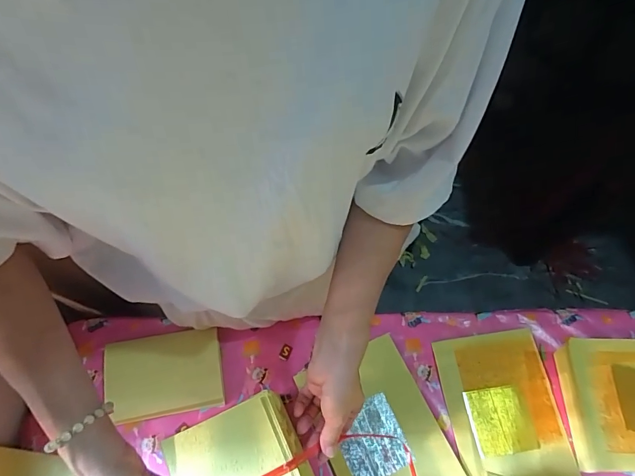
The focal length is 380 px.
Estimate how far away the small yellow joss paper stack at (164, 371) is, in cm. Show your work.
Edge pixels: (103, 387), (222, 364)
Physical size ~ 17.3 cm
Apparent size = sqrt((222 - 103)**2 + (387 - 364)**2) = 121 px
Distance = focal length * physical size / apparent size = 380 * 17.3 / 121 = 54.3 cm
